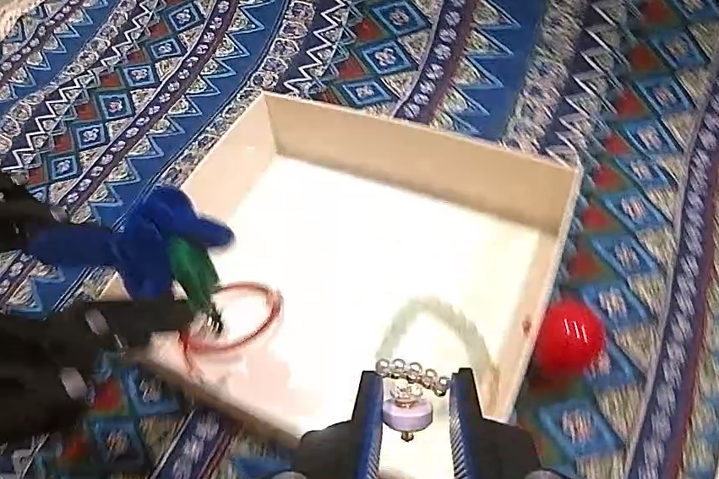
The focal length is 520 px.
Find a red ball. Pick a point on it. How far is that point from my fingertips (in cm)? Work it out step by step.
Where the fingertips would meet: at (415, 405), depth ≈ 12.9 cm
Red ball: at (569, 341), depth ≈ 21.4 cm
Forward = object depth − fingertip depth = 21.4 − 12.9 = 8.5 cm
Right of the fingertips ≈ 6.6 cm
Down from the fingertips ≈ -0.2 cm
Total distance = √(forward² + right² + down²) = √(8.5² + 6.6² + (-0.2)²) = 10.8 cm
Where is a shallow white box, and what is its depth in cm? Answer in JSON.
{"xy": [353, 212], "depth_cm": 31.1}
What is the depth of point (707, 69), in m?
0.31
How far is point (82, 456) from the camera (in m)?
0.23
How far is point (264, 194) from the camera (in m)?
0.32
